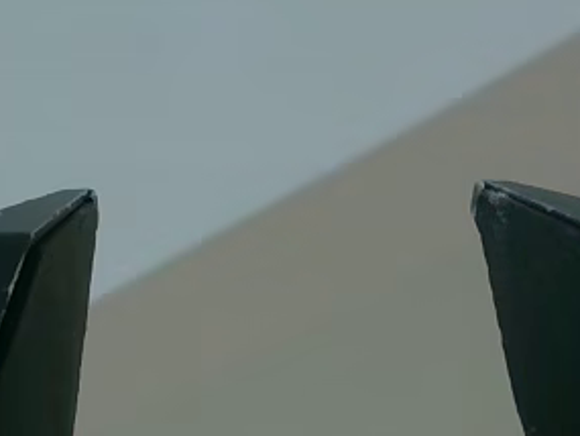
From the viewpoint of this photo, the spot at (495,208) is 10.3 cm away.
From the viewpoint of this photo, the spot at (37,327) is 7.3 cm away.
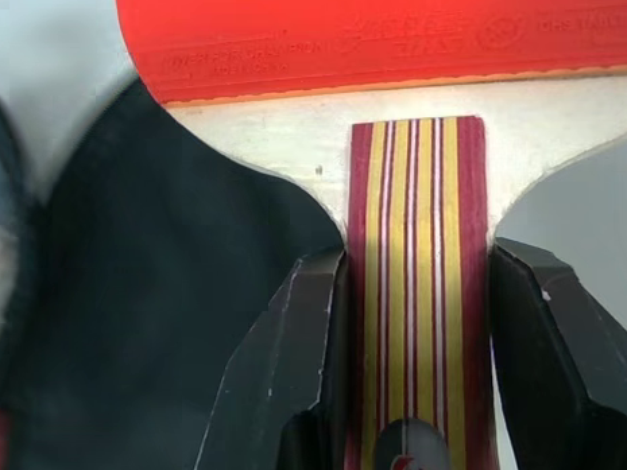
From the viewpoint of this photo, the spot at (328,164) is 10.2 cm away.
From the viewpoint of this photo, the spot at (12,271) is 24.2 cm away.
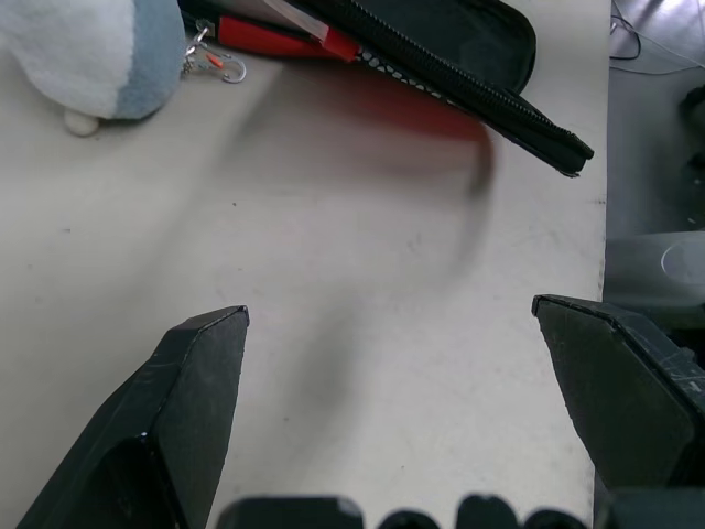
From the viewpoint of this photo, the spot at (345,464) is 14.4 cm away.
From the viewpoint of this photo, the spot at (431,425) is 15.5 cm away.
